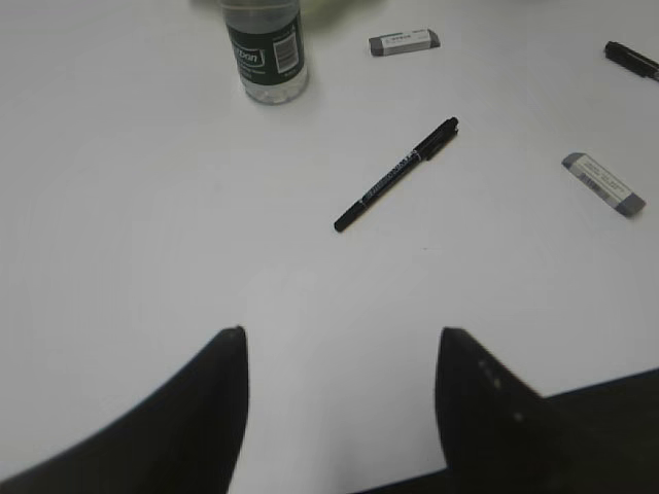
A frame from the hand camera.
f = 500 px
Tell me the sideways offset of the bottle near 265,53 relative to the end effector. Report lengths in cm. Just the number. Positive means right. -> -5
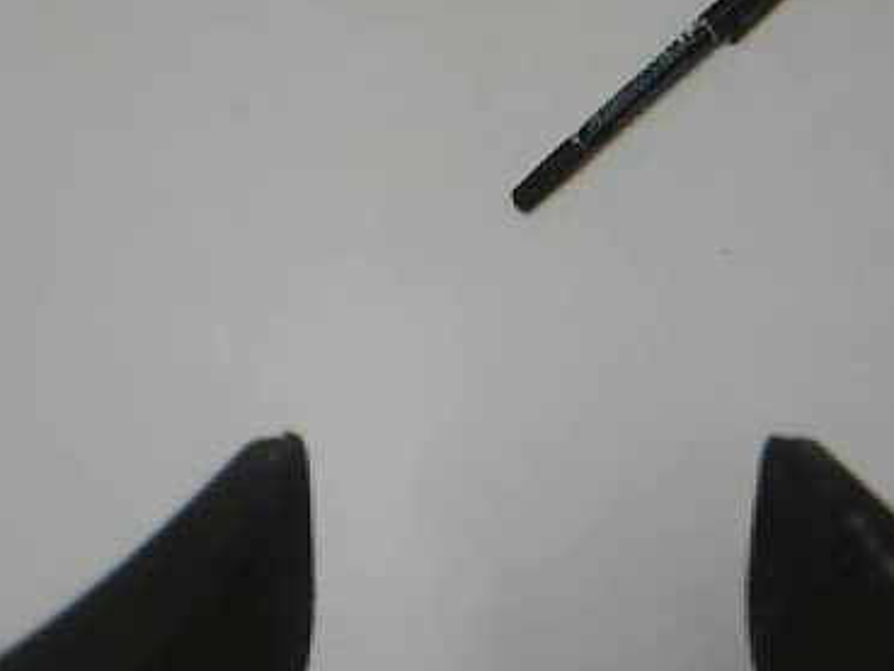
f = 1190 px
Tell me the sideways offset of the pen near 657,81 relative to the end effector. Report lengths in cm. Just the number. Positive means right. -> +5
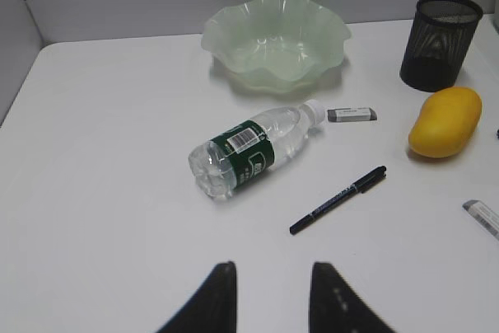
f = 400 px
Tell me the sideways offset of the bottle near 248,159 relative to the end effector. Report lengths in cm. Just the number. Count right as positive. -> -2
